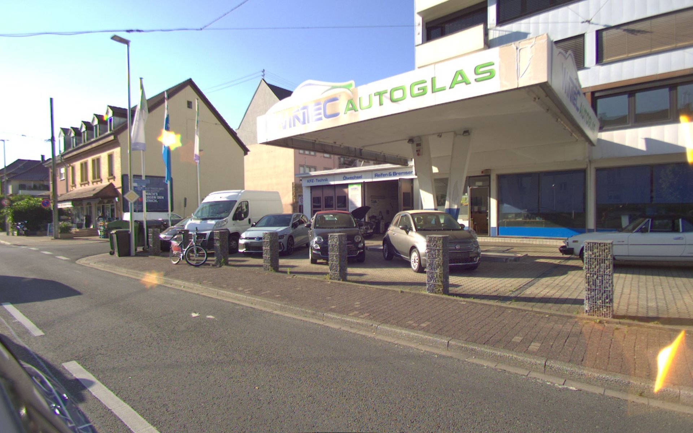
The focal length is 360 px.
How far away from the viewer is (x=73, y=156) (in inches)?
1319

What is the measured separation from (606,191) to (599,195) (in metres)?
0.27

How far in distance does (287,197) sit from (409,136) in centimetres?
3051

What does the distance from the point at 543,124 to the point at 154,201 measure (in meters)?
28.0

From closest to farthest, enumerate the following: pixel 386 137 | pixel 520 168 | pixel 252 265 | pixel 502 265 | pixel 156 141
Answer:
pixel 502 265, pixel 252 265, pixel 386 137, pixel 520 168, pixel 156 141

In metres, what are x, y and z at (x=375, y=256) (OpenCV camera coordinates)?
(1.16, 1.32, 11.95)

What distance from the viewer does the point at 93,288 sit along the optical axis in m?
8.27

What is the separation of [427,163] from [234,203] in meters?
7.96

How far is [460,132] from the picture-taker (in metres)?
11.6

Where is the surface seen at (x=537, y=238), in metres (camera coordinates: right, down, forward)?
(8.36, 0.96, 15.33)

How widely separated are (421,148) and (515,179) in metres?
6.29

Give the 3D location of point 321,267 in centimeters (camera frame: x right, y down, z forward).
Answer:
(-54, 139, 986)

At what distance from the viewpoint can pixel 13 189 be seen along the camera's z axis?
56979mm

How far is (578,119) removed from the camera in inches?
357

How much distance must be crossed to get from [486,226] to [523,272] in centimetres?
1214

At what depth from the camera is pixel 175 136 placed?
3064 centimetres

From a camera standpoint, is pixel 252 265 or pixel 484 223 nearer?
pixel 252 265

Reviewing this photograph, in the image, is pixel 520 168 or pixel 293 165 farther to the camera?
pixel 293 165

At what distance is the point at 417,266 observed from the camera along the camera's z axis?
8693 millimetres

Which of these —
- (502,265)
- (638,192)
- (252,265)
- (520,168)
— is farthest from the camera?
(520,168)

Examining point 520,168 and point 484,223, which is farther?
point 484,223

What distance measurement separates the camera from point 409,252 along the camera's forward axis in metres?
9.31

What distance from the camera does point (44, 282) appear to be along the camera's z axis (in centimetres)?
921
